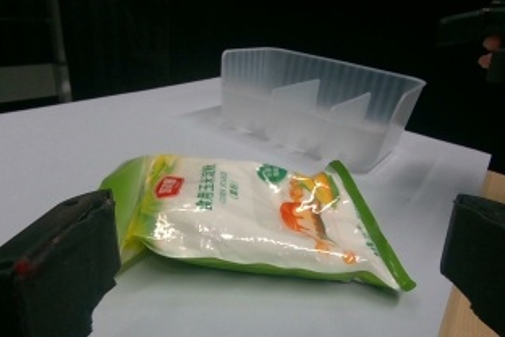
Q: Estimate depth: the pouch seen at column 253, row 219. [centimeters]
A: ~24.5 centimeters
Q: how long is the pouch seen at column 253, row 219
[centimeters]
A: ~17.7 centimeters
